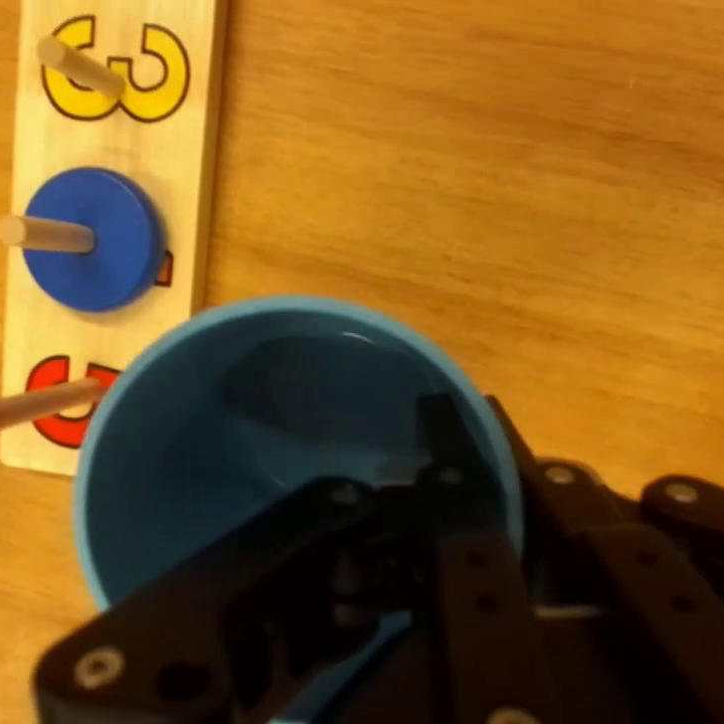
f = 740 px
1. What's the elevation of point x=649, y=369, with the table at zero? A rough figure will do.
It's 0 cm up.
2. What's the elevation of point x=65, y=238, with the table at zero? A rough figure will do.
Its height is 4 cm.
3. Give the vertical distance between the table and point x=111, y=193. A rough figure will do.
It's 2 cm up.
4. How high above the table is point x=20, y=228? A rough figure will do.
It's 5 cm up.
